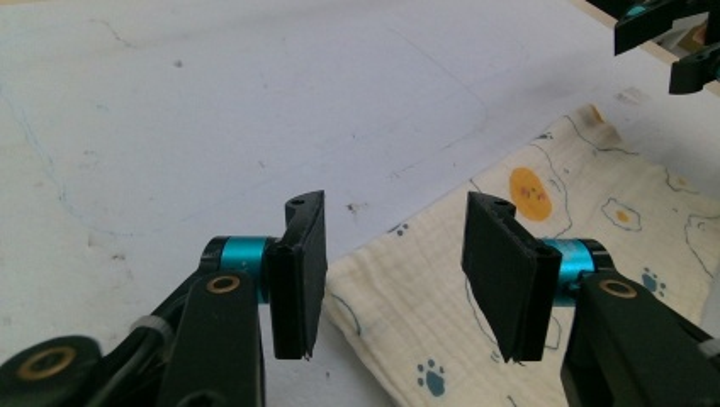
The spot at (301,94) and the spot at (399,346): which is further from the camera? Tell me briefly.
That's the spot at (301,94).

Is the spot at (202,100) nearer the camera than the spot at (556,78) is?
Yep

Let me know the depth of the spot at (45,89). Tell me briefly.
20.8 centimeters.

From this vantage point, how far off is the spot at (163,83)? Tell me briefly.
Roughly 23.2 centimeters.

how far away is the spot at (270,109) from the camera in this shot
Tell me briefly.
24.2 centimeters.

